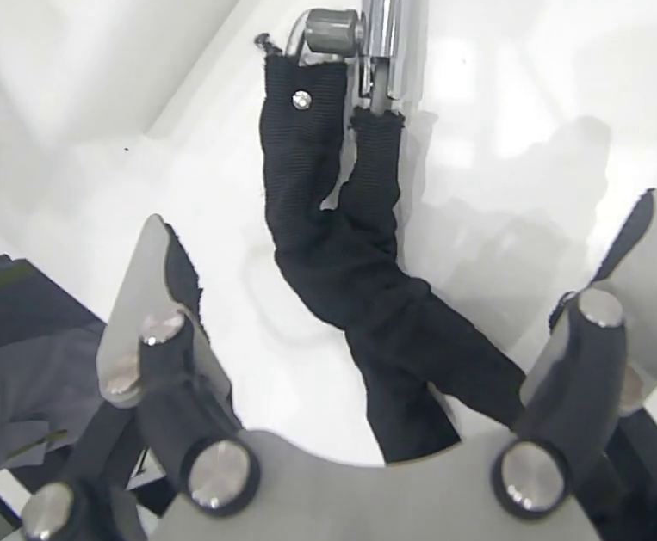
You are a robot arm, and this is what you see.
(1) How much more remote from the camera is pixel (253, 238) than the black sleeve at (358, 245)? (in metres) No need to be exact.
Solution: around 0.05 meters
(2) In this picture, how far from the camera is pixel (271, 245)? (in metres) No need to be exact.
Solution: around 0.21 meters
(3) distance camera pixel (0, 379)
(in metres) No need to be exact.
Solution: around 0.77 meters
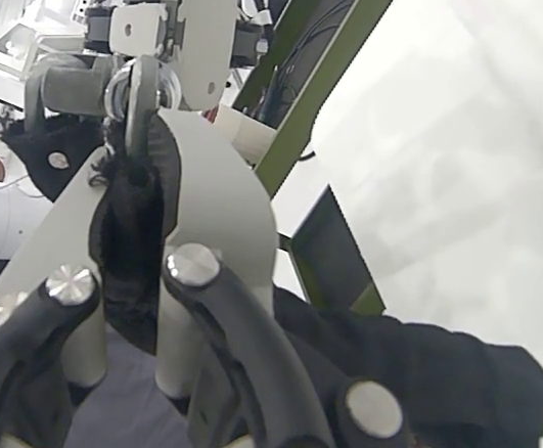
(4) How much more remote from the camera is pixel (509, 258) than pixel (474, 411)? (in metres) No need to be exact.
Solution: around 0.15 meters
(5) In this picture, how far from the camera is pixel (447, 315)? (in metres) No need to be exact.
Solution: around 0.40 meters
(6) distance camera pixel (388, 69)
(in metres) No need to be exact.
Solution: around 0.57 meters
